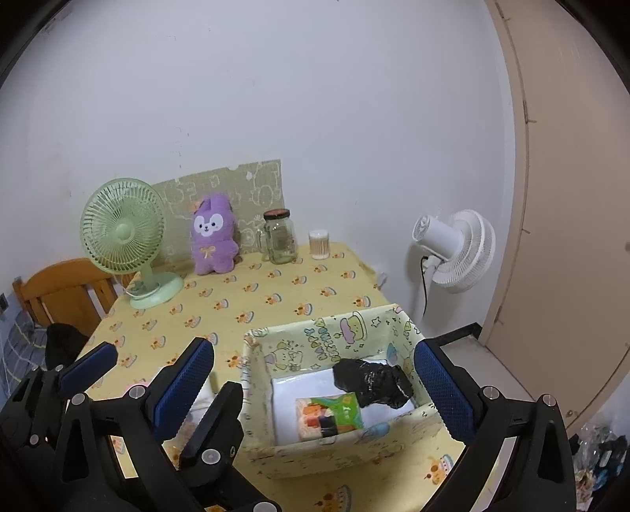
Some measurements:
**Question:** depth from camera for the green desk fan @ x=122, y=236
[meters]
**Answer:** 0.387m

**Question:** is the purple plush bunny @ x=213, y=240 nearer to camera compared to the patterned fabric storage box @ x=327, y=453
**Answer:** no

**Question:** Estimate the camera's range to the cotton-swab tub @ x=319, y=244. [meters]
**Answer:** 0.660m

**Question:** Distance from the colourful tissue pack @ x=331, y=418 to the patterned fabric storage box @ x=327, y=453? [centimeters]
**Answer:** 7.3cm

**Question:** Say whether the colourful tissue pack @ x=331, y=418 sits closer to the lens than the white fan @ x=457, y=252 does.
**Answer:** yes

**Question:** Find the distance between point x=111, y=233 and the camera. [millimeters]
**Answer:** 373mm

